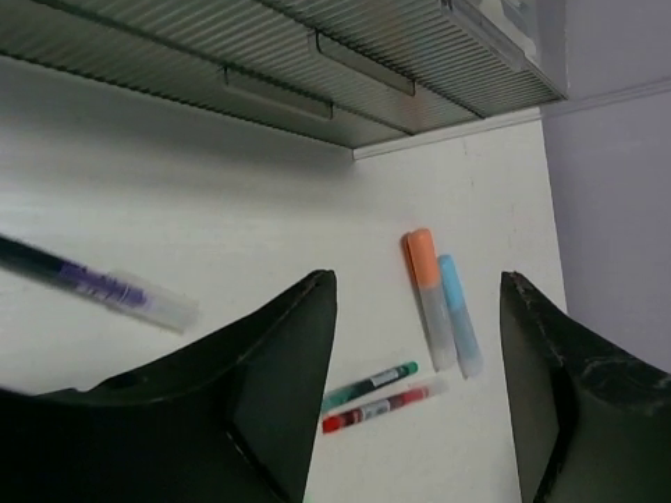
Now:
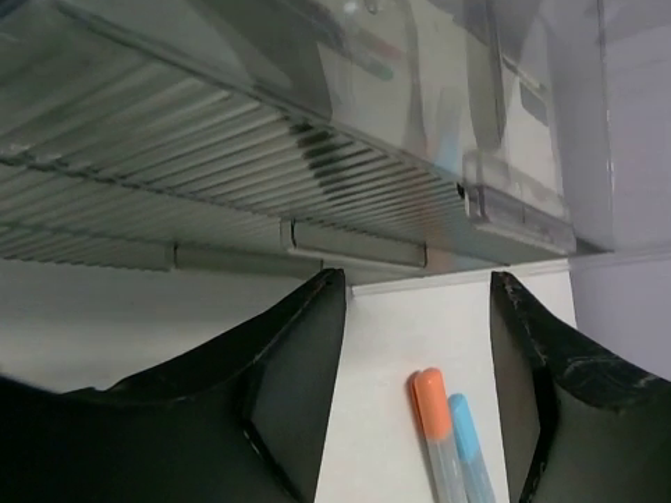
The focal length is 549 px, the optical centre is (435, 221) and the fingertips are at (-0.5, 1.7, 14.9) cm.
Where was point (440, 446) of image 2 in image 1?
[430, 292]
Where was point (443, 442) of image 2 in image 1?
[432, 289]
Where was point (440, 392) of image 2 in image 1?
[430, 248]
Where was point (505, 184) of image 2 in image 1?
out of view
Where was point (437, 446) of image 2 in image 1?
[428, 292]
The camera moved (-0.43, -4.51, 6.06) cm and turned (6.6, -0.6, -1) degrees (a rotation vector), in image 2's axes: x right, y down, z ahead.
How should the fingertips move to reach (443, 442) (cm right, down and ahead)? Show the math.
In image 1: (432, 289)
Lens distortion: small
With the camera's turn undone = (432, 289) rotated by (-6.6, 0.6, 1) degrees = (436, 354)
Disparity in y = 354 - 442 = -88 px
Pixels from centre = 354 - 221 = 133 px
Depth = (focal length · move down - pixels from centre · move ahead) / disparity = (549 · (-4.51) - 133 · 6.06) / (-88) = (-2475.99 - 805.98) / (-88) = -3281.97 / (-88) = 37.3 cm
Right of the camera ≈ 0.6 cm
Down from the camera ≈ 15.2 cm
From the fingertips = (right, down, depth) - fingertips = (0.6, 15.2, 37.3) - (-0.5, 1.7, 14.9) = (1.1, 13.5, 22.4) cm
Between the fingers? no
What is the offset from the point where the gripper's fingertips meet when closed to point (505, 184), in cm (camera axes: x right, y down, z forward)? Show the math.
In image 1: out of view, so can't triangulate
Estimated depth ≈ 13.9 cm
Right of the camera = (x - centre x) · depth / focal length = (505 - 435) · 13.9 / 549 = 1.8 cm
Down from the camera = (y - centre y) · depth / focal length = (184 - 221) · 13.9 / 549 = -0.9 cm
From the fingertips = (right, down, depth) - fingertips = (1.8, -0.9, 13.9) - (-0.5, 1.7, 14.9) = (2.3, -2.6, -1.0) cm
Between the fingers? no
